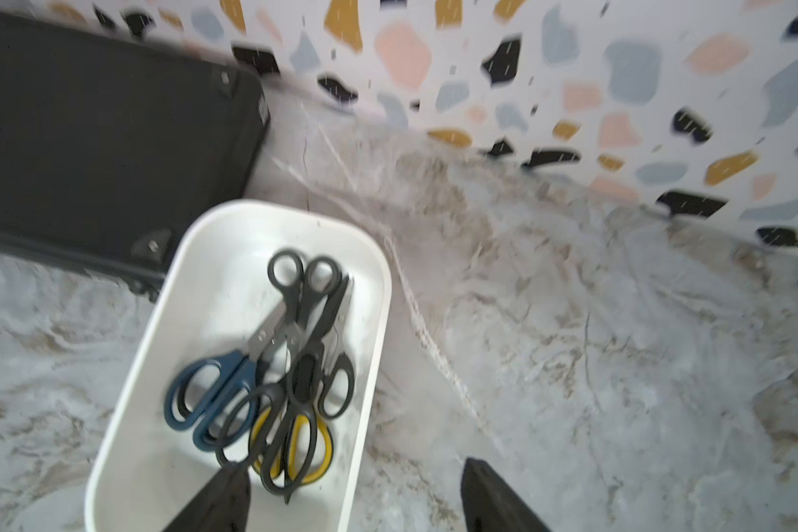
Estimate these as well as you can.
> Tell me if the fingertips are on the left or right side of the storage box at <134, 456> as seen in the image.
right
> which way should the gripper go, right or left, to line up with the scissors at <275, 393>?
left
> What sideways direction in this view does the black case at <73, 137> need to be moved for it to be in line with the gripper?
right
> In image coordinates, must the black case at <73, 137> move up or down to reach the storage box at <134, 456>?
down
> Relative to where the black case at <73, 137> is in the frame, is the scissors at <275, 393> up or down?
down
